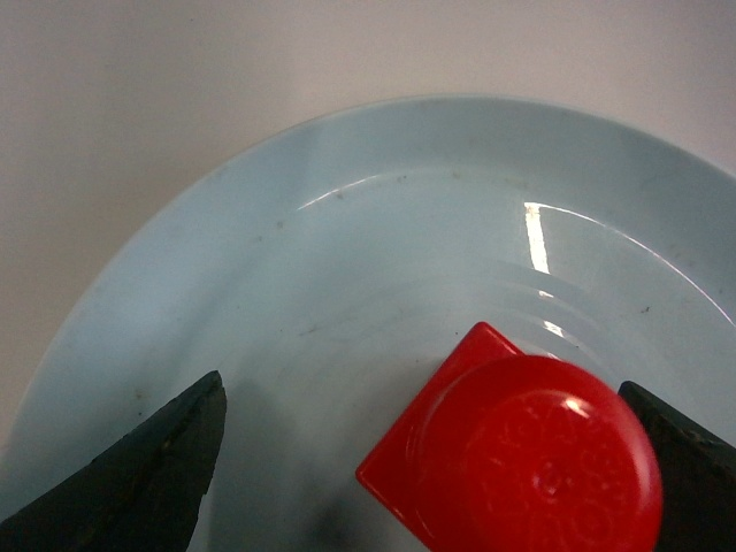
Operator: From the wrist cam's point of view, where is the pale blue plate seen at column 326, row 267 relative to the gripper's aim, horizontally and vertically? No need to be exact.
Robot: 1 inch to the left and 1 inch up, roughly.
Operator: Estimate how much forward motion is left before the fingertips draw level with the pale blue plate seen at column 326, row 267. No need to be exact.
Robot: Still 1 inch.
